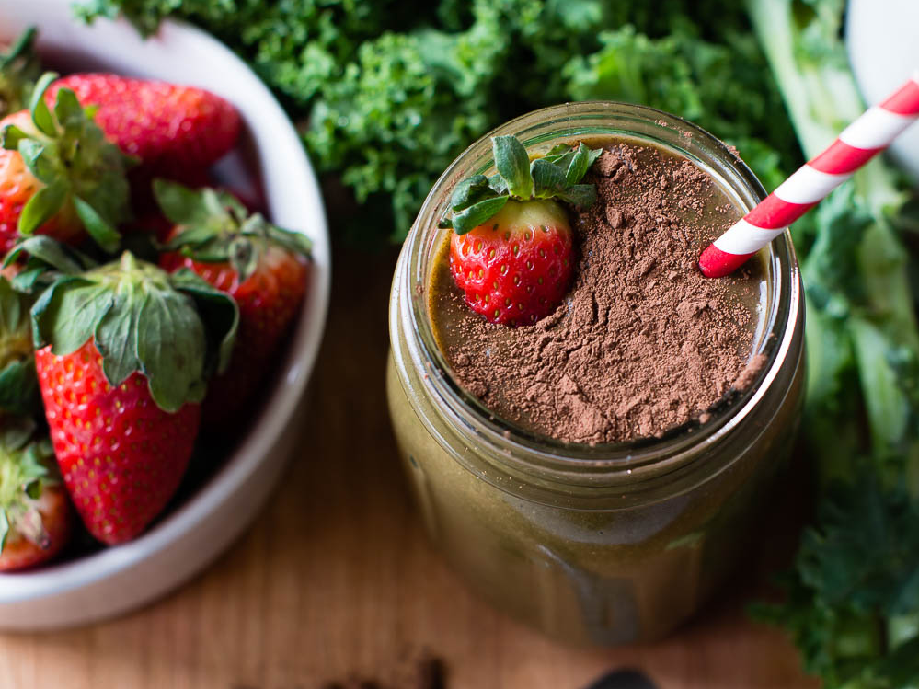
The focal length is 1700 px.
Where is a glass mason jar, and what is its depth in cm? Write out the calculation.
Pixel: (586, 495)
Opposite edges: (591, 102), (591, 640)
Span in the image = 640 − 102 = 538 px
Physical span ≈ 10.9 cm
Distance from the camera = focal length × physical span ÷ span in the image = 1700 × 10.9 ÷ 538 = 34.4 cm
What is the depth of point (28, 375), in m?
0.383
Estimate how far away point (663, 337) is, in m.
0.329
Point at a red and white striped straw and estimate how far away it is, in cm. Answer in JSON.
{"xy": [823, 173], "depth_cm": 30.5}
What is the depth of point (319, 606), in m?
0.435
